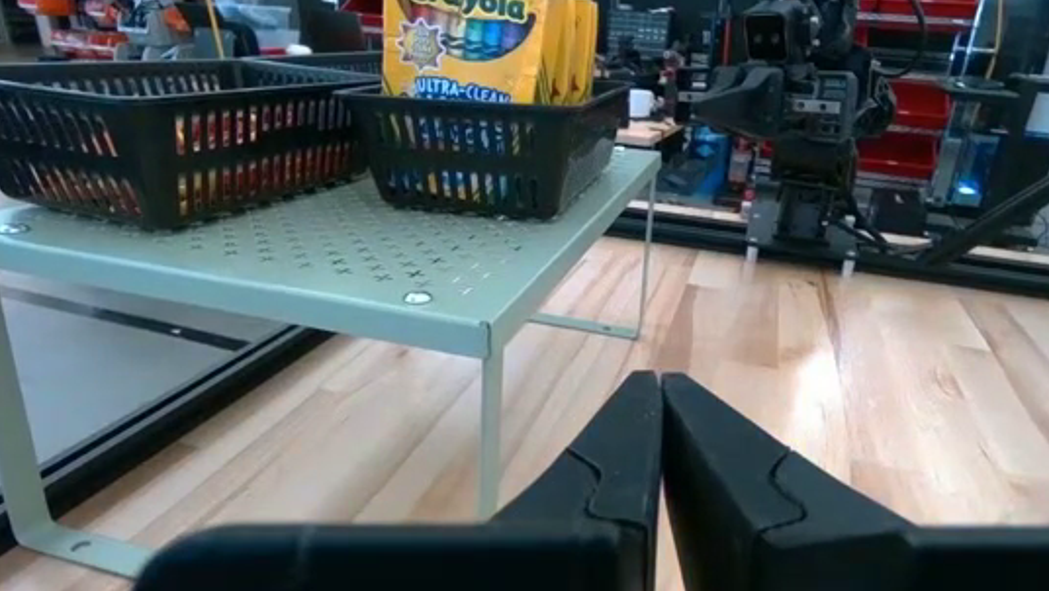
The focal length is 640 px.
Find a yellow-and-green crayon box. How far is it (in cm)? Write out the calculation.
Position in the image: (466, 22)
Opposite edges: (387, 26), (547, 36)
Apparent size = √((547 − 387)² + (36 − 26)²) = 160 px
Physical size ≈ 6.9 cm
Distance from the camera = focal length × physical size ÷ apparent size = 640 × 6.9 ÷ 160 = 27.6 cm
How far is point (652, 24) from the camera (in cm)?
382.6
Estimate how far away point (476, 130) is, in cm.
26.8
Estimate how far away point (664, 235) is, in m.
0.769
